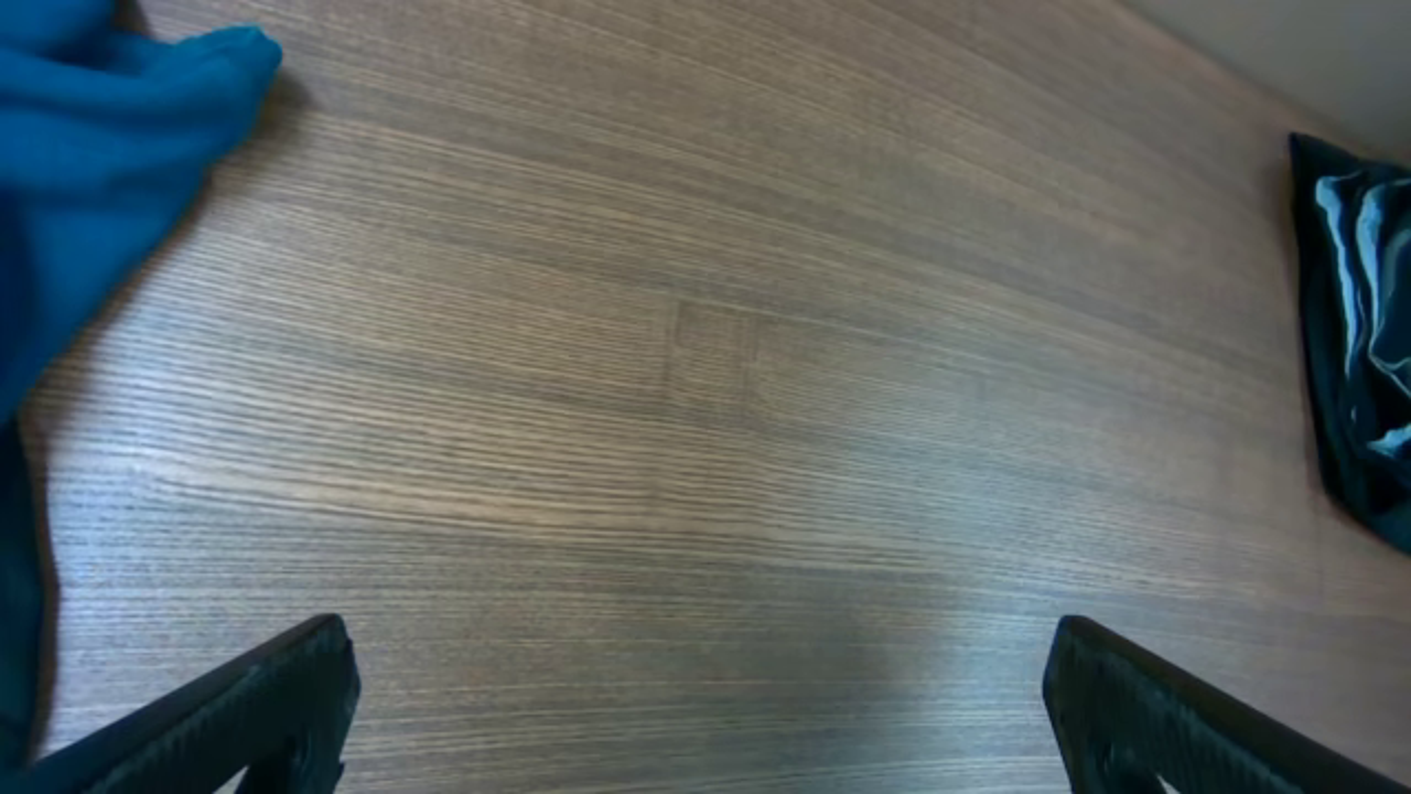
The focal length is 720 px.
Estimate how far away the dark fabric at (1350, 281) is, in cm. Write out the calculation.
Real span ≈ 25.4 cm
Edges: (1350, 155), (1350, 512)
Apparent span = 512 - 155 = 357 px
Distance = focal length × real span / apparent span = 720 × 25.4 / 357 = 51.2 cm
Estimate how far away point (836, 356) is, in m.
0.323
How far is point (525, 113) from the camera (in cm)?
27.6
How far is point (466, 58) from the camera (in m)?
0.269
